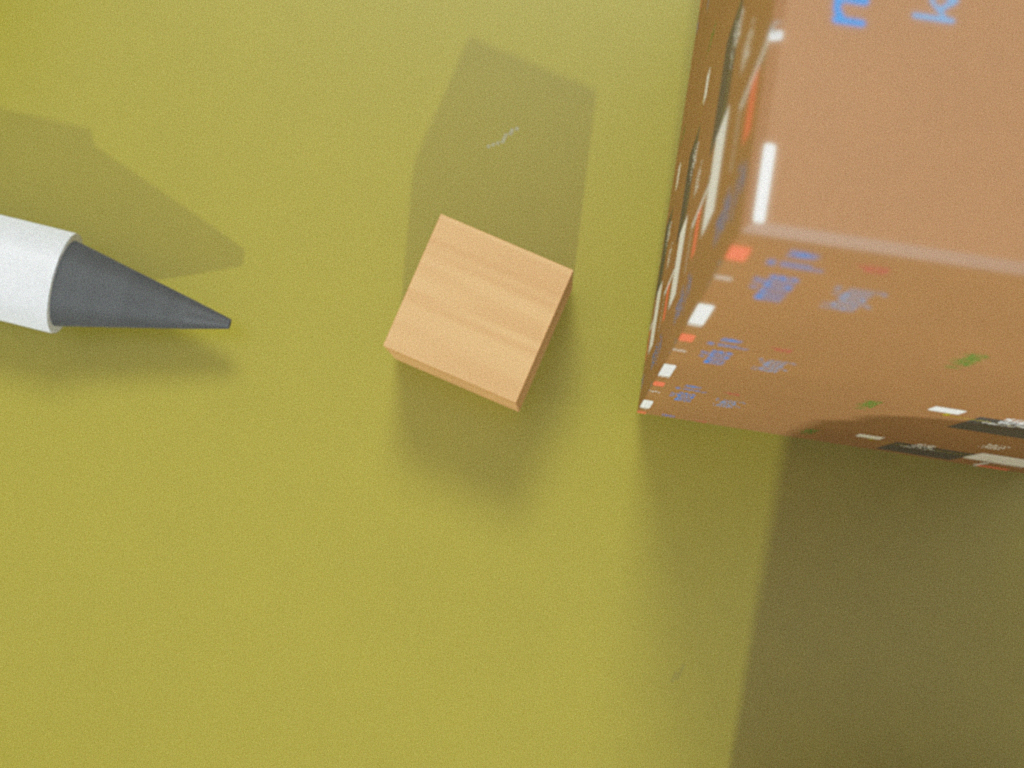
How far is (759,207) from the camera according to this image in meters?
0.140

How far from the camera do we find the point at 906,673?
333 millimetres

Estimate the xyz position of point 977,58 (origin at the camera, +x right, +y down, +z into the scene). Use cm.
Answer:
(3.3, -2.3, 14.0)

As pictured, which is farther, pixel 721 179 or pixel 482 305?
pixel 482 305

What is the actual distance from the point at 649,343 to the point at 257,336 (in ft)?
0.226

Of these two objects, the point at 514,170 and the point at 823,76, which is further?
the point at 514,170

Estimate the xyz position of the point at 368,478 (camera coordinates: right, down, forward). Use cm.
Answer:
(-2.5, 1.6, 33.8)

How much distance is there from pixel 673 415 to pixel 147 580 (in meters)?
0.095

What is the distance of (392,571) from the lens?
337 millimetres

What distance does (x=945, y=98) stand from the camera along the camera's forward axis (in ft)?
0.459

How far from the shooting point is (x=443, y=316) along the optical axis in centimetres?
31.6

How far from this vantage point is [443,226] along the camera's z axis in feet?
1.042

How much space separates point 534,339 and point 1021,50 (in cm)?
18.0

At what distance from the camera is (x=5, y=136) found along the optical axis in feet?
1.131

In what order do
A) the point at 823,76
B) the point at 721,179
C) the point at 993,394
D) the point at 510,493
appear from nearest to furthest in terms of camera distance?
the point at 823,76, the point at 721,179, the point at 993,394, the point at 510,493

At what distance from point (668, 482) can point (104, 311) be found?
10.0cm

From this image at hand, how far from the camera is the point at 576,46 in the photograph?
13.51 inches
